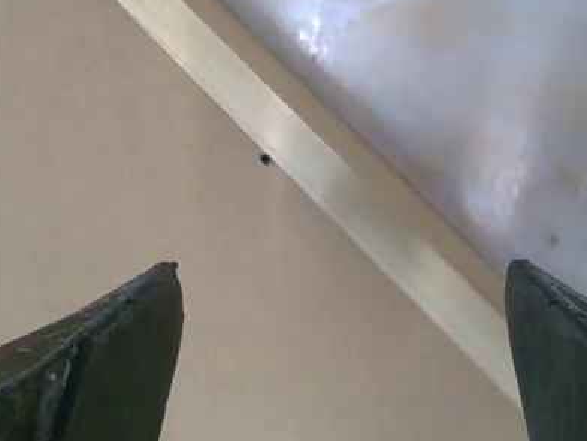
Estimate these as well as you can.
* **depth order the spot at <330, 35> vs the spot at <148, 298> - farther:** The spot at <330, 35>
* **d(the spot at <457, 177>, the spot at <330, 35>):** 5.0 centimeters
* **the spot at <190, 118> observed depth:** 19.9 centimeters
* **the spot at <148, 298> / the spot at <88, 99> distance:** 11.5 centimeters
